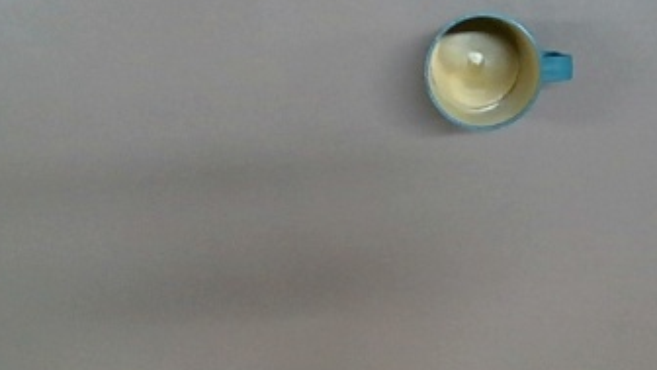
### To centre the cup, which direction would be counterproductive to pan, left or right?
left

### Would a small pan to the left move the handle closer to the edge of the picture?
yes

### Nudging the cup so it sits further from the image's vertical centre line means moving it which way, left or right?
right

